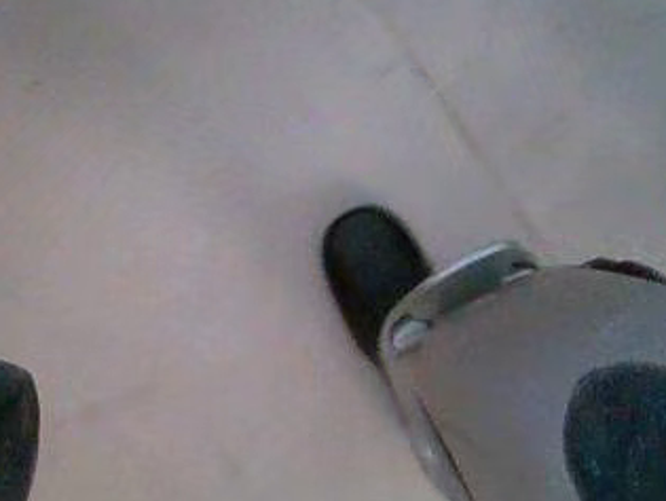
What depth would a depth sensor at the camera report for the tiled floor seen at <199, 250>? Approx. 61.9cm
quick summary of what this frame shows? A blurry close view of a grey metallic object with a black rounded part sticking out, on a pale surface with a thin dark line, with dark rounded shapes at the lower left and right edges.
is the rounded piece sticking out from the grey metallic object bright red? No, that rounded piece is black.
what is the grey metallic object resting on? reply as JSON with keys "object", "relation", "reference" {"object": "grey metallic object", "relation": "on", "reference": "pale surface"}
